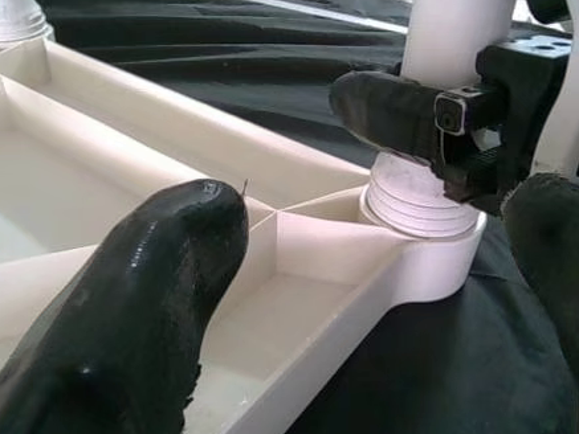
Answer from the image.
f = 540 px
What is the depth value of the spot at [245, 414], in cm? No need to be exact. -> Depth: 18 centimetres.
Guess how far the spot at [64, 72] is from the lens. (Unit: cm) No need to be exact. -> I'd estimate 39 centimetres.
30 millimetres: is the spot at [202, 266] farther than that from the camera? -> Yes
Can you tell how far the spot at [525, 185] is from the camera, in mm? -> 93 millimetres or so.
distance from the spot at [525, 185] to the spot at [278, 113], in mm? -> 396 millimetres or so.
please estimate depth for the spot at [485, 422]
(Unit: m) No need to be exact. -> It's 0.22 metres away.
